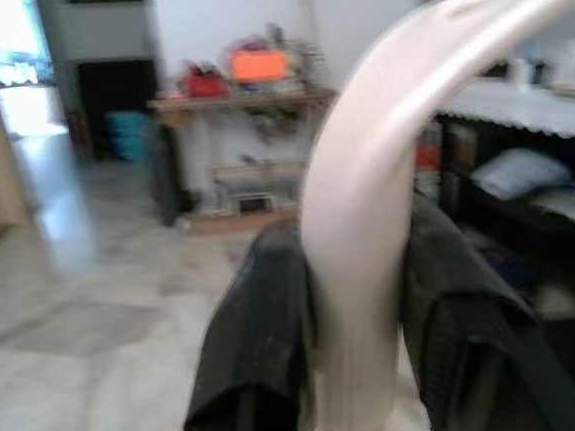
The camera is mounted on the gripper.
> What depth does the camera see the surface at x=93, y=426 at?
97.4 cm
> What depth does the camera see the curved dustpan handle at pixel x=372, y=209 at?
6.6 cm
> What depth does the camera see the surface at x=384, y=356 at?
8.6 cm
